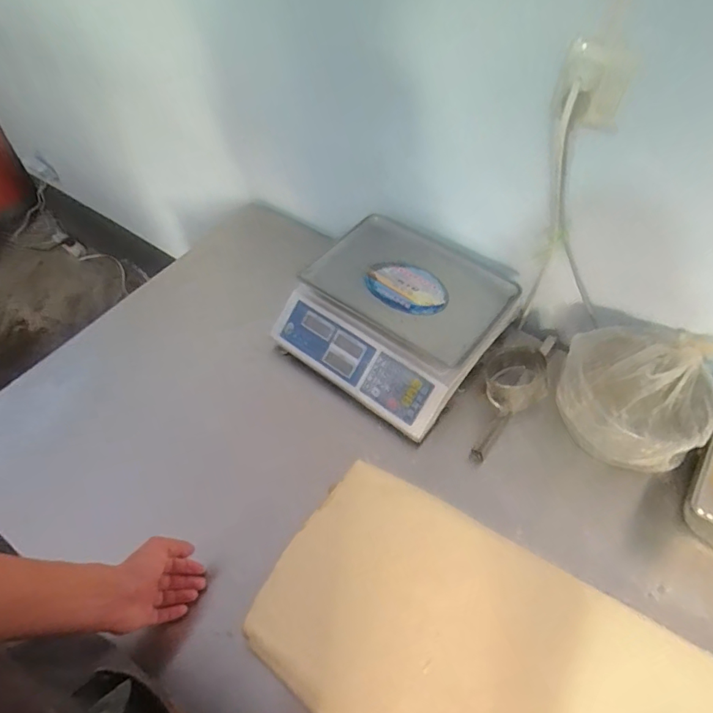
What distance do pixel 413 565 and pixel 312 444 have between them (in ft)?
0.971

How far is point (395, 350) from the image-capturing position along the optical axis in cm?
81.1

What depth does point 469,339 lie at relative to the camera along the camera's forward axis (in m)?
0.789

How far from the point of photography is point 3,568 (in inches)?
18.52

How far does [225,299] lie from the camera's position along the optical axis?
3.349 ft

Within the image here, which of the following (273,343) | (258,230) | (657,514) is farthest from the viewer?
(258,230)

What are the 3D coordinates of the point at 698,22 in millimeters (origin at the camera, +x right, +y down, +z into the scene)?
(398, -389, 561)

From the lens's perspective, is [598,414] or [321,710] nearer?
[321,710]

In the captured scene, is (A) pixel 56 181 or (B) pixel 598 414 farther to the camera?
(A) pixel 56 181

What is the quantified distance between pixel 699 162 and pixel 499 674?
753mm

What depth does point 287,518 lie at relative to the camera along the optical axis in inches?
32.64

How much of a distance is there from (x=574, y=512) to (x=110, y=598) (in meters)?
0.717

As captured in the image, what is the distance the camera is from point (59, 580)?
504 mm

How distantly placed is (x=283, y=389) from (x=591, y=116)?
2.180ft

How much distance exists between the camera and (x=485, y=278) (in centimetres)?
85.6

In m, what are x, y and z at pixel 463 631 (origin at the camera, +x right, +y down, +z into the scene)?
(0.138, 0.357, 0.624)

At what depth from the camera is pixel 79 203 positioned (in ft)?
7.618

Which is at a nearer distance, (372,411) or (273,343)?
(372,411)

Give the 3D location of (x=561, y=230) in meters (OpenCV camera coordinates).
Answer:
(0.316, -0.194, 0.743)

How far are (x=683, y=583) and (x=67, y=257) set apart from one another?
2.836 metres

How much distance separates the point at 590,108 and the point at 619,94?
3.5 cm

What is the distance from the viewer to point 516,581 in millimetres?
657

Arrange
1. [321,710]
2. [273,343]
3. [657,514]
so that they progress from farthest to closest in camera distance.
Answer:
[273,343] > [657,514] > [321,710]
